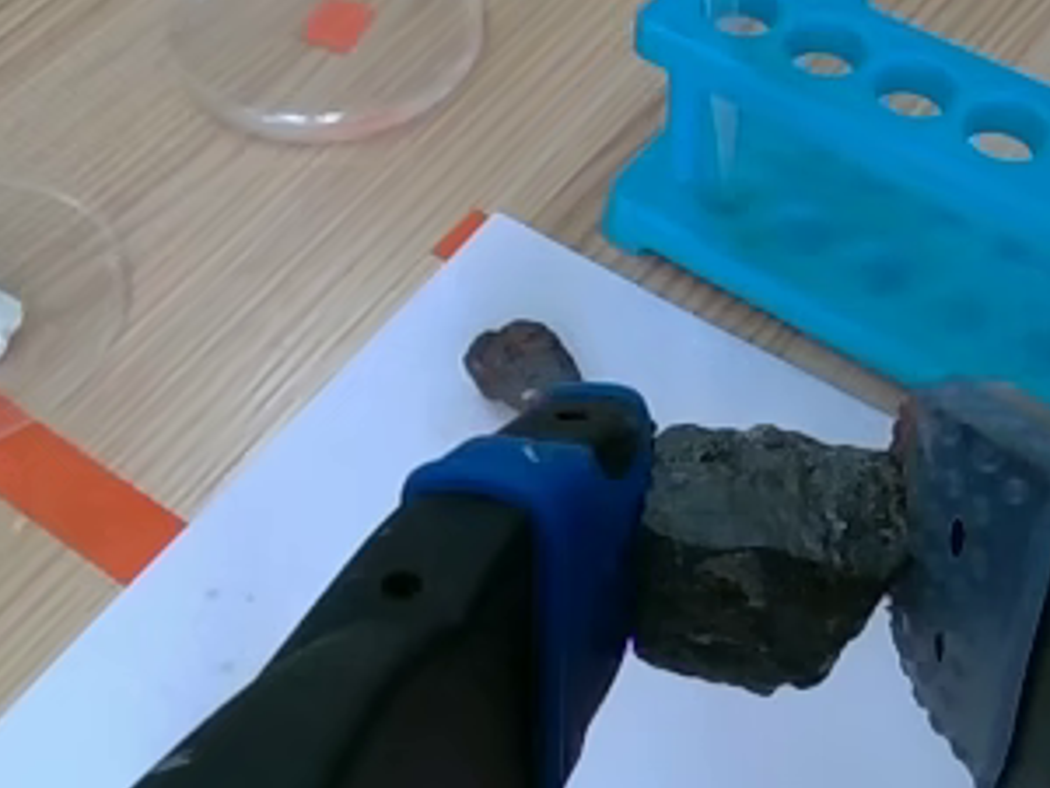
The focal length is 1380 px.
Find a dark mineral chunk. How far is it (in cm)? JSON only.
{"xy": [771, 537], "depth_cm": 13.7}
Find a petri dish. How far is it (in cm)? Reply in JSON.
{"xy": [330, 29], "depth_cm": 40.6}
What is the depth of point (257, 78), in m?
0.395
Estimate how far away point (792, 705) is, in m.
0.293
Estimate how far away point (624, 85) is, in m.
0.397
